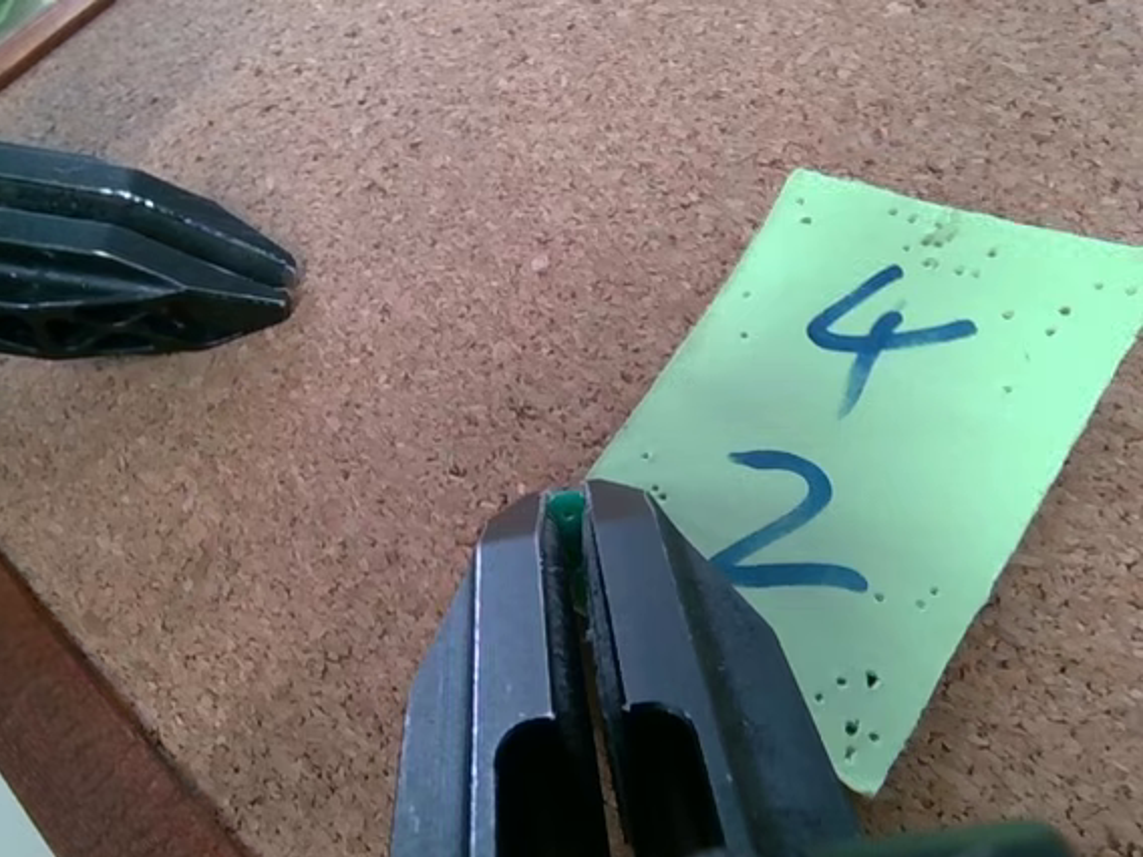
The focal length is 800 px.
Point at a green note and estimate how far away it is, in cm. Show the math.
Location: (864, 423)
Opposite edges: (684, 342), (1021, 533)
Apparent span = √((1021 − 684)² + (533 − 342)²) = 387 px
Physical span ≈ 5.5 cm
Depth = focal length × physical span ÷ apparent span = 800 × 5.5 ÷ 387 = 11.4 cm
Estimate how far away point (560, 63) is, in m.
0.172
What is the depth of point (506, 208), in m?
0.153
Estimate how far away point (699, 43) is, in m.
0.168
